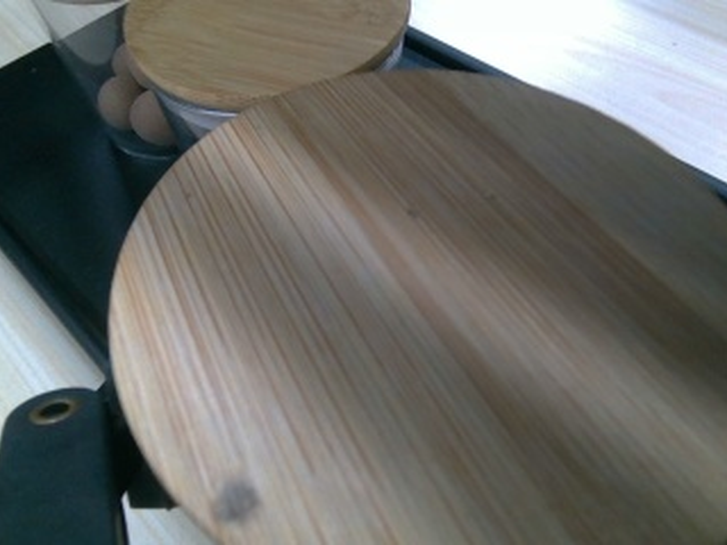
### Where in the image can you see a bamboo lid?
(453, 319)

